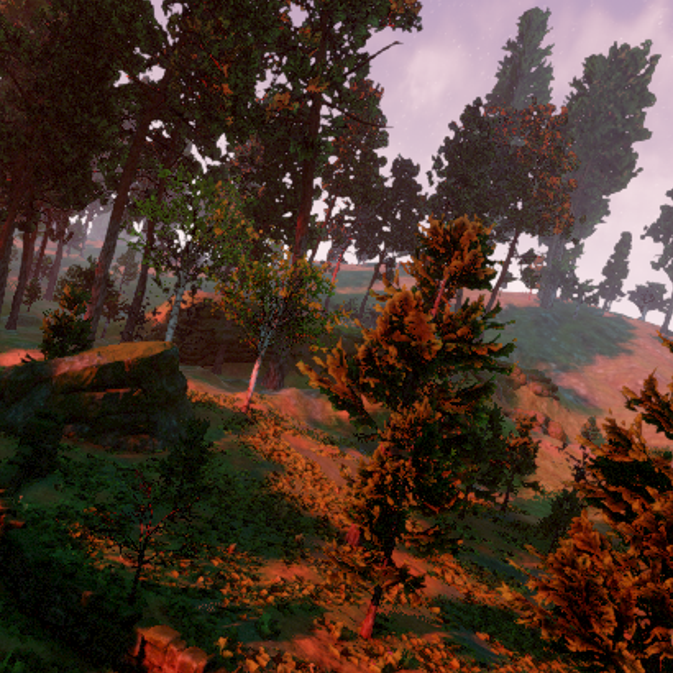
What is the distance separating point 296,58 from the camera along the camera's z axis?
4086 centimetres

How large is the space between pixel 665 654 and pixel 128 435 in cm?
2117

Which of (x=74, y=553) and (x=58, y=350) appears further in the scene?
(x=58, y=350)

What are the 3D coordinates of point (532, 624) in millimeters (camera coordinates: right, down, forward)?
(2854, 4292, 8375)

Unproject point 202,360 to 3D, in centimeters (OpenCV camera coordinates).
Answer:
(-1465, 253, 5531)

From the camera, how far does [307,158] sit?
4157 cm

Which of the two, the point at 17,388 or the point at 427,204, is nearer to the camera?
the point at 17,388

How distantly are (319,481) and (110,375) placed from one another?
11580 mm

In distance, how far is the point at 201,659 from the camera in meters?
9.02

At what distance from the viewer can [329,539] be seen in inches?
818

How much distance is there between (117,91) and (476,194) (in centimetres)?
4599

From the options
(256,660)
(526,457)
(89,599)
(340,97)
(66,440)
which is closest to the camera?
(89,599)

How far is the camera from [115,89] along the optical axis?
3685 cm

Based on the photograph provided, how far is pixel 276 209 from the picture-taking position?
5350 cm

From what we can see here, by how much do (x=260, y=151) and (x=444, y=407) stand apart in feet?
198

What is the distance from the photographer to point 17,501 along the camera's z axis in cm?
1514

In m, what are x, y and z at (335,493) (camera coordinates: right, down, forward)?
(-0.20, 7.78, 26.51)

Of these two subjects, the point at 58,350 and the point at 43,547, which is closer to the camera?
the point at 43,547

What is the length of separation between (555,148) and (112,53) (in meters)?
58.3

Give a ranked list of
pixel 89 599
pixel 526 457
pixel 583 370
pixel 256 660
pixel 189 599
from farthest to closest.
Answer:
pixel 583 370, pixel 526 457, pixel 189 599, pixel 256 660, pixel 89 599

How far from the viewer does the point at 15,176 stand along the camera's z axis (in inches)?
1329

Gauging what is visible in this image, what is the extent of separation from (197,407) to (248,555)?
1390 cm

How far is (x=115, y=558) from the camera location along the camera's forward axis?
45.6 ft
